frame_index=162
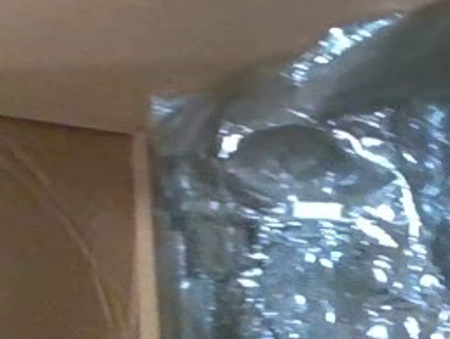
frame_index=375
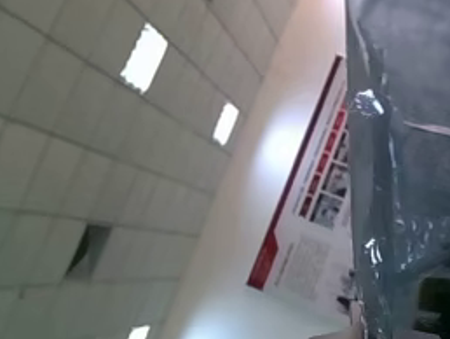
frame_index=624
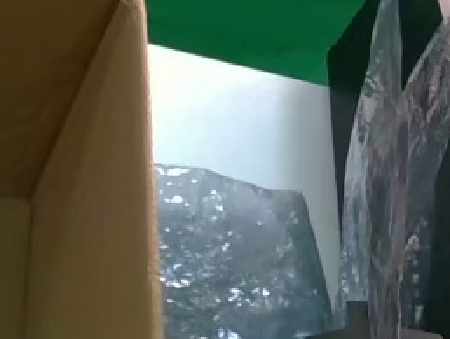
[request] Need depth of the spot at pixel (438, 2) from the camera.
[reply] 439 millimetres
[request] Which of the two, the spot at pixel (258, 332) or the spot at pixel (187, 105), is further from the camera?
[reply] The spot at pixel (187, 105)
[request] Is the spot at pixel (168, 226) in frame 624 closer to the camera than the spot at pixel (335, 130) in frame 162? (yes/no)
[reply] No
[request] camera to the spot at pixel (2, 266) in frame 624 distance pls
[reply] 378 millimetres
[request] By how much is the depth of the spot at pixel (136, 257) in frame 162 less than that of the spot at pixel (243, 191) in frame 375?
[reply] 6331 millimetres
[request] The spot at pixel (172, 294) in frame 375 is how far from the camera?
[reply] 6876 millimetres
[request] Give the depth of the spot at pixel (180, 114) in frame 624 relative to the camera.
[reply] 503 millimetres
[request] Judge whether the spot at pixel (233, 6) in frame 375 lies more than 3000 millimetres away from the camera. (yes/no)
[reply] Yes
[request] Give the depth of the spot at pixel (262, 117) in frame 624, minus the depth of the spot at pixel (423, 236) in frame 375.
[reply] 381 millimetres
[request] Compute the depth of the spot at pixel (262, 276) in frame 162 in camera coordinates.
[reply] 261 millimetres
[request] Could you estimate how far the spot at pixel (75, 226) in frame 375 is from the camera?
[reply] 4798 millimetres
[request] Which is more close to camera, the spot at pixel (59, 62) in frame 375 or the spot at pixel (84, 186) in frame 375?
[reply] The spot at pixel (59, 62) in frame 375
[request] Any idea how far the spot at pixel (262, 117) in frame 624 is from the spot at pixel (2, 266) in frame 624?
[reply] 229 millimetres
